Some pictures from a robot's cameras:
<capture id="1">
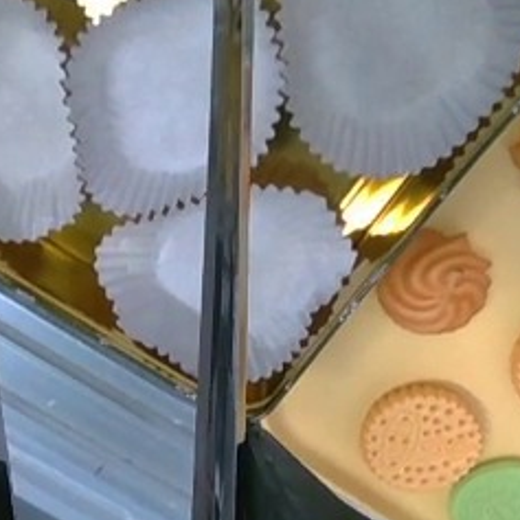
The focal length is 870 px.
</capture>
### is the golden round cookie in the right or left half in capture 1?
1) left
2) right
2) right

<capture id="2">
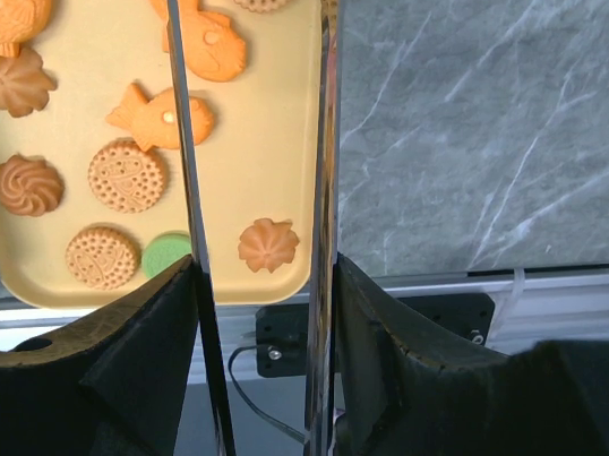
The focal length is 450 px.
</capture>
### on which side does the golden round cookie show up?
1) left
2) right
1) left

